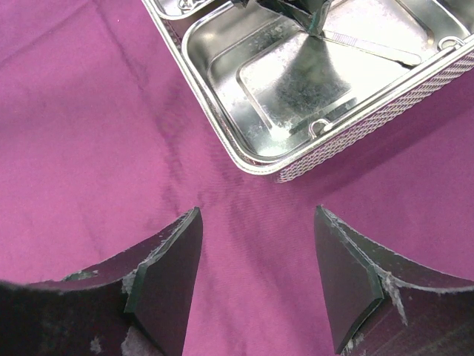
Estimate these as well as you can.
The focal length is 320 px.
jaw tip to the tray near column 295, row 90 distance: 7.5 inches.
